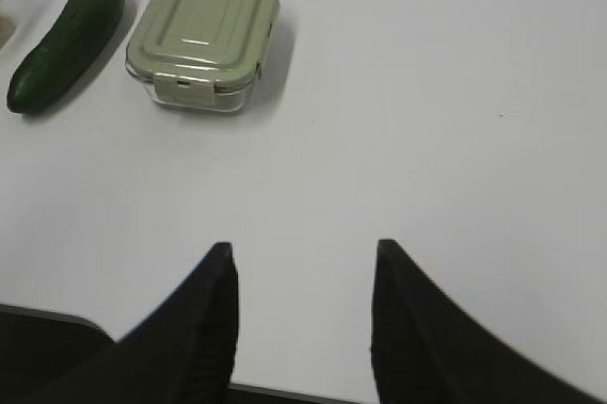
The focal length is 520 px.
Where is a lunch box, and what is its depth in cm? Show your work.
Position in the image: (204, 34)
Endpoints: (139, 20), (267, 52)
Apparent size = √((267 − 139)² + (52 − 20)²) = 132 px
Real size ≈ 10.6 cm
Distance = focal length × real size / apparent size = 520 × 10.6 / 132 = 41.8 cm
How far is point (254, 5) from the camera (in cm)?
43.9
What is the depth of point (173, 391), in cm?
6.5
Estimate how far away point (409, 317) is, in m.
0.085
